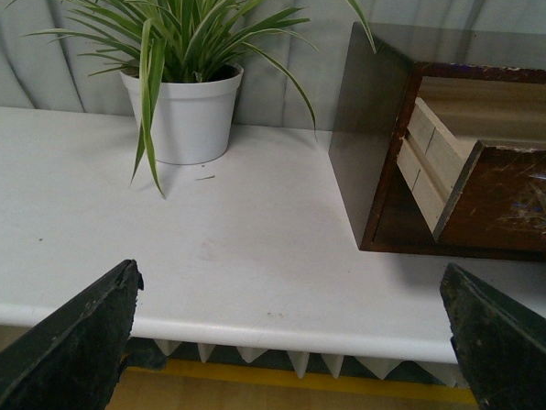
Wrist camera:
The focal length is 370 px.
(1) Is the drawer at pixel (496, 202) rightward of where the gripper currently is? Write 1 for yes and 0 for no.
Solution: 1
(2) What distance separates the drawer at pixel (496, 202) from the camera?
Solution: About 8.9 inches.
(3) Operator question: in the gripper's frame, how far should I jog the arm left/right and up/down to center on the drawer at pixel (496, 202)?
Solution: 5.6 inches to the right, then 1.8 inches down.
